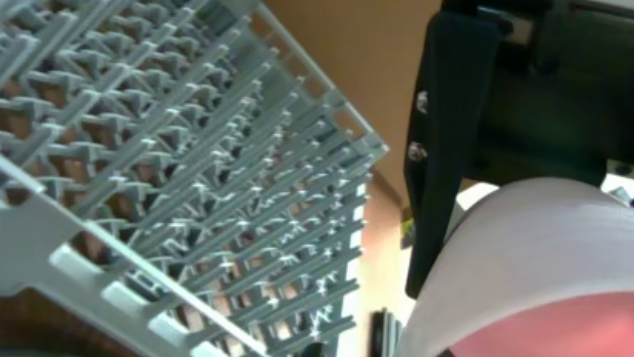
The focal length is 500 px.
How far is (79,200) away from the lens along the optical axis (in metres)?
0.449

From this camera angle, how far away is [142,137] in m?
0.513

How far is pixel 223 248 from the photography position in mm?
534

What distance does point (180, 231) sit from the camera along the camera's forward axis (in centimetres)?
50.5

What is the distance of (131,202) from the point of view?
487 mm

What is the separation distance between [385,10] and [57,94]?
425 mm

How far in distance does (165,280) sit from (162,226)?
145mm

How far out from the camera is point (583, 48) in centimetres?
13.8

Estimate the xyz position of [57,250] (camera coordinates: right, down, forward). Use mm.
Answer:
(-164, 46, 340)

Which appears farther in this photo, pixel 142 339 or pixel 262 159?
pixel 262 159

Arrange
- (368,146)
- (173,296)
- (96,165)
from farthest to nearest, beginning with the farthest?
1. (368,146)
2. (96,165)
3. (173,296)

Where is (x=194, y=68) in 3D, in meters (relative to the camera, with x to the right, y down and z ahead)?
(-0.139, -0.127, 0.604)

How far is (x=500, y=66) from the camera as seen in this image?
0.153 m

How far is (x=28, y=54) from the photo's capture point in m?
0.468

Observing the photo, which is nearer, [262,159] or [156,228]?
[156,228]

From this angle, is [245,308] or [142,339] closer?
[142,339]

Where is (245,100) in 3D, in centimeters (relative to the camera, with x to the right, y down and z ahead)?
(-8.5, -9.4, 62.5)

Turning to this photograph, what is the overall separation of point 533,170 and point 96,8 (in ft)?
1.607

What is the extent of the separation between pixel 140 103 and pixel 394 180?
0.471 m

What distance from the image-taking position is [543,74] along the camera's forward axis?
5.84 inches

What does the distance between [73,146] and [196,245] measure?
0.458ft

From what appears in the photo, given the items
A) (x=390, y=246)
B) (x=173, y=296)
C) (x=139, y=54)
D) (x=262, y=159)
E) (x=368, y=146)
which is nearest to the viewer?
(x=173, y=296)

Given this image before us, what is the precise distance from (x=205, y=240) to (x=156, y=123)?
0.133 m
